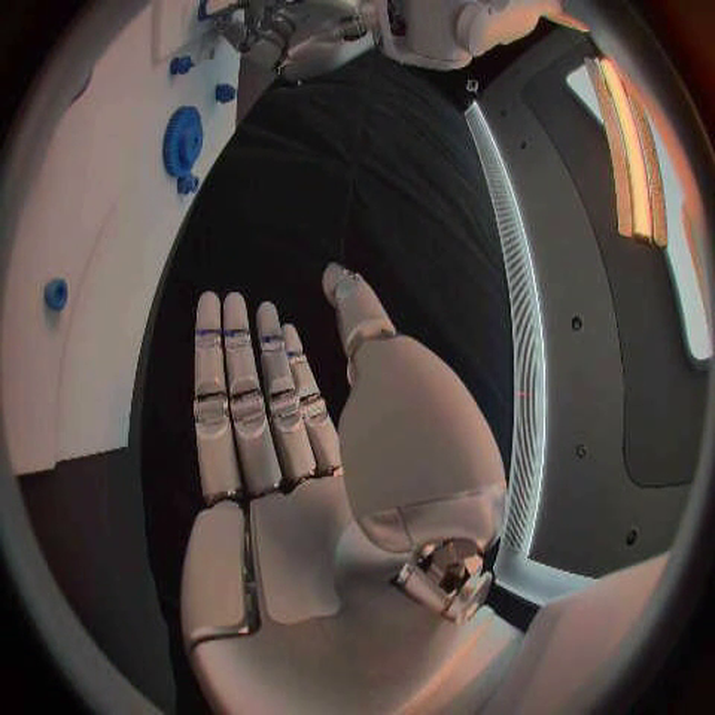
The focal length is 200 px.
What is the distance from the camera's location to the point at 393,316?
0.695 meters

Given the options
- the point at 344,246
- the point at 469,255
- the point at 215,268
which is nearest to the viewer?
the point at 215,268

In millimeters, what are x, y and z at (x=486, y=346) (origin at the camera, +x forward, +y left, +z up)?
(926, -707, 45)

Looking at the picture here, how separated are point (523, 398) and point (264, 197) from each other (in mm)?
1579

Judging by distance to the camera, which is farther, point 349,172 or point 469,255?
point 469,255

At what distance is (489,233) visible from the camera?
1.134 metres

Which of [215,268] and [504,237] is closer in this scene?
[215,268]

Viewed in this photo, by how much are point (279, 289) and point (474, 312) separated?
91.7 centimetres

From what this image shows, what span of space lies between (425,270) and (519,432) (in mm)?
1007

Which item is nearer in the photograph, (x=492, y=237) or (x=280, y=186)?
(x=280, y=186)

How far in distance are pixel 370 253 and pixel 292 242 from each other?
27.6cm

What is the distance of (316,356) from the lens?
0.558 metres

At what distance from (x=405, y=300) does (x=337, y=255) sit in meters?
0.288

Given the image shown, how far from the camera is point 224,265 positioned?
0.465 m

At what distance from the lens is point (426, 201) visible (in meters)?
0.876

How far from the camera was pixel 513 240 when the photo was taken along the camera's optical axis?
1.153 meters

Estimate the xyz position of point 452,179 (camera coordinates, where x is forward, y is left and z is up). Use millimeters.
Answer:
(1039, -661, 947)

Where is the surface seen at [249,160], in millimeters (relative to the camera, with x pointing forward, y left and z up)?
(517, 360, 551)

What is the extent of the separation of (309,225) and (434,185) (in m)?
0.827

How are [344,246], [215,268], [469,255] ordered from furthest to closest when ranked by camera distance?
[469,255] > [344,246] > [215,268]

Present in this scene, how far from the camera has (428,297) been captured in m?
0.783

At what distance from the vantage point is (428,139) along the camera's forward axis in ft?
3.337

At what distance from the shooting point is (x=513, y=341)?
106.3 cm
